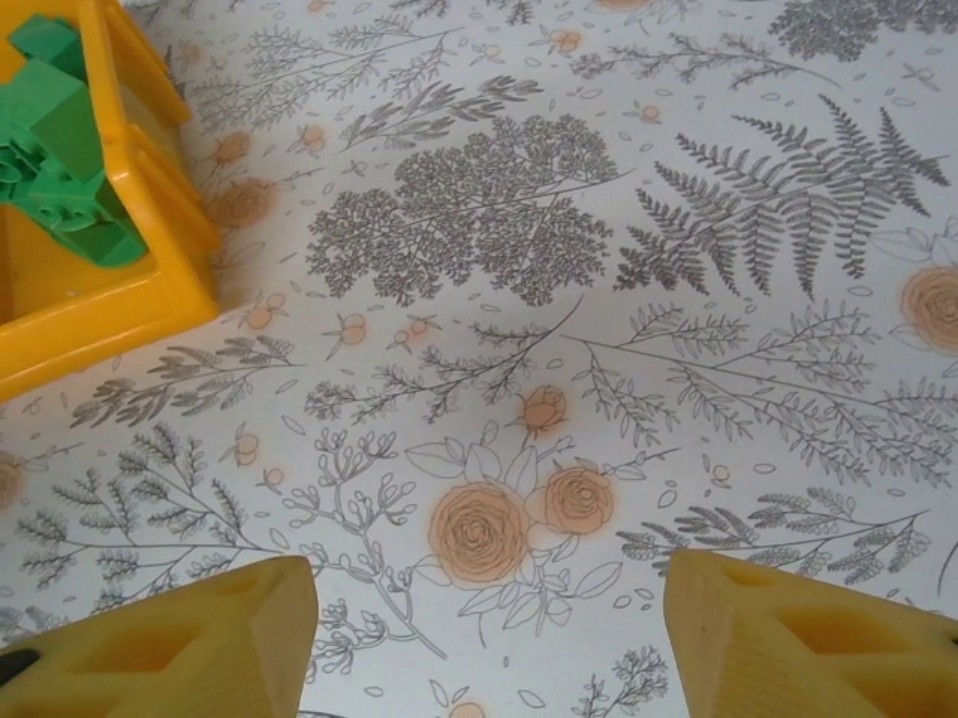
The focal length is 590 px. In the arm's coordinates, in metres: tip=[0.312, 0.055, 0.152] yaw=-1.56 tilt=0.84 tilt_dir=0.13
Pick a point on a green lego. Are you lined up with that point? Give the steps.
Green lego: at (45, 38)
Spot straight below the gripper: (535, 592)
Error right in the image ~ -0.204 m
Error up in the image ~ 0.234 m
Image right, in the arm's axes = (cos(yaw), sin(yaw)) = (cos(-1.56), sin(-1.56)) = (0.011, -1.000)
Image up, in the arm's axes = (-sin(yaw), cos(yaw)) = (1.000, 0.011)
Move = error right * image right + error up * image up = -0.204 * (0.011, -1.000) + 0.234 * (1.000, 0.011) = (0.232, 0.207) m
Goal = tip + move = (0.312, 0.055) + (0.232, 0.207) = (0.544, 0.262) m
Distance to move = sqrt(0.232**2 + 0.207**2) = 0.311 m
Lined up (within 0.02 m)? 0.311 >= 0.02, so no
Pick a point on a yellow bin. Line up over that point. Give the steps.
Yellow bin: at (71, 313)
Spot straight below the gripper: (535, 592)
Error right in the image ~ -0.180 m
Error up in the image ~ 0.108 m
Image right, in the arm's axes = (cos(yaw), sin(yaw)) = (cos(-1.56), sin(-1.56)) = (0.011, -1.000)
Image up, in the arm's axes = (-sin(yaw), cos(yaw)) = (1.000, 0.011)
Move = error right * image right + error up * image up = -0.180 * (0.011, -1.000) + 0.108 * (1.000, 0.011) = (0.106, 0.181) m
Goal = tip + move = (0.312, 0.055) + (0.106, 0.181) = (0.418, 0.236) m
Distance to move = sqrt(0.106**2 + 0.181**2) = 0.210 m
Lined up before moving (within 0.02 m)? 0.210 >= 0.02, so no
